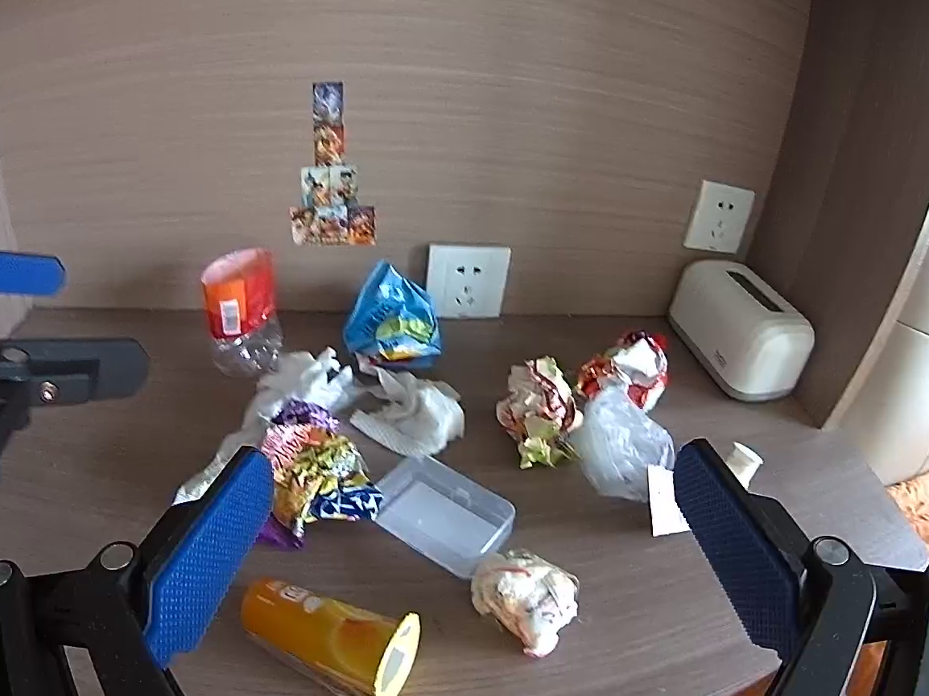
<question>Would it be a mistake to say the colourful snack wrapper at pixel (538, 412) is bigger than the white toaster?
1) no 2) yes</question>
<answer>2)</answer>
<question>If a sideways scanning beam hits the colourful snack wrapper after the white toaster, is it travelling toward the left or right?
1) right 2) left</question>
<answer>2)</answer>
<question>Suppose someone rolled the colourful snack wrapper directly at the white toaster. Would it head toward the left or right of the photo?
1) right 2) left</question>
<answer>1)</answer>
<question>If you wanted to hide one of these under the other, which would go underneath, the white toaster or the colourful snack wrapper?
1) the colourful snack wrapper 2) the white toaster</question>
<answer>1)</answer>
